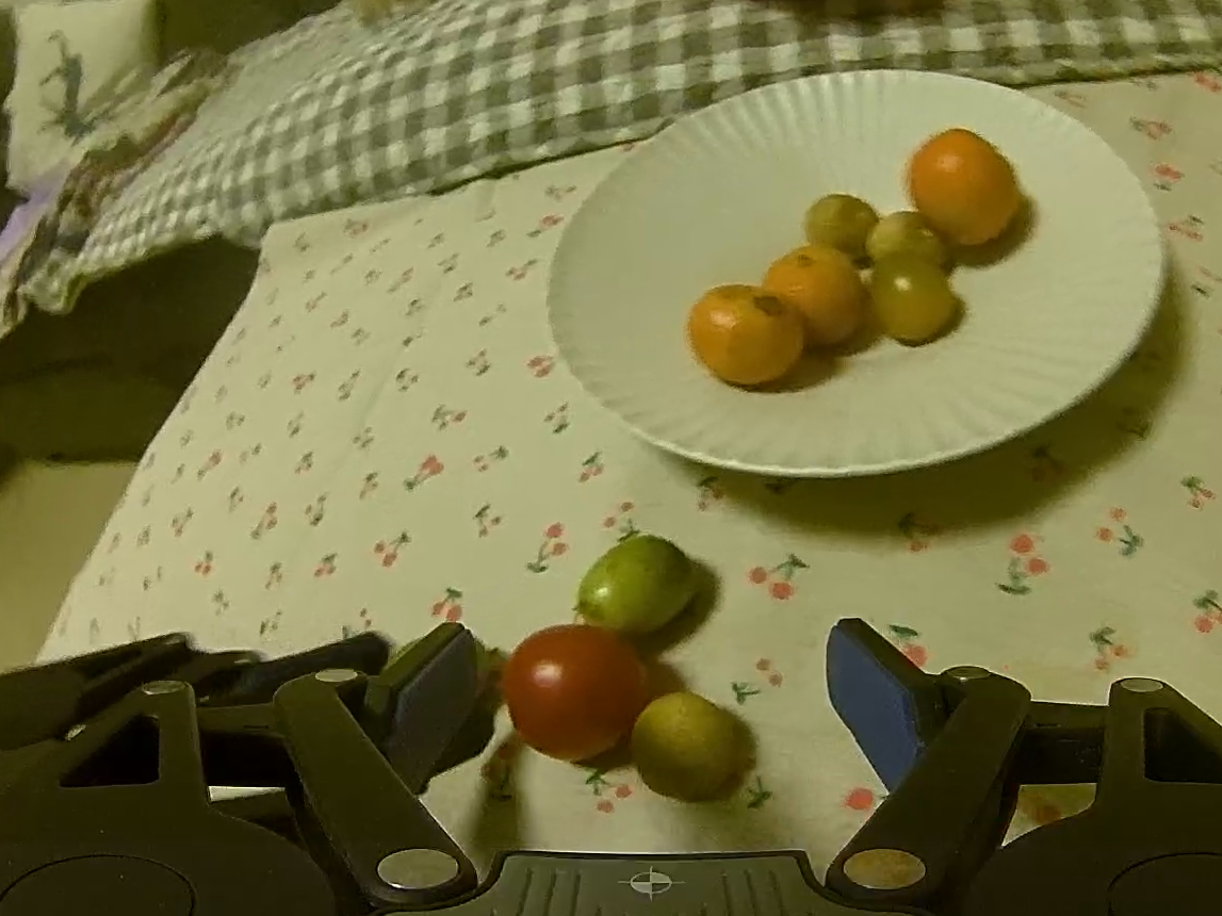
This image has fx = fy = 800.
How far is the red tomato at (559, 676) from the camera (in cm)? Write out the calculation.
Actual size: about 3.6 cm
Edge pixels: (524, 641), (621, 738)
Apparent size = sqrt((621 - 524)^2 + (738 - 641)^2) = 137 px
Distance = focal length * actual size / apparent size = 800 * 3.6 / 137 = 21.0 cm
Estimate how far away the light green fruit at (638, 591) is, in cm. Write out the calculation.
Actual size: about 2.6 cm
Edge pixels: (601, 554), (668, 621)
Apparent size = sqrt((668 - 601)^2 + (621 - 554)^2) = 95 px
Distance = focal length * actual size / apparent size = 800 * 2.6 / 95 = 21.9 cm
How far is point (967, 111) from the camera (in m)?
0.283
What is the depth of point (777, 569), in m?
0.228
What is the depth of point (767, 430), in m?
0.220
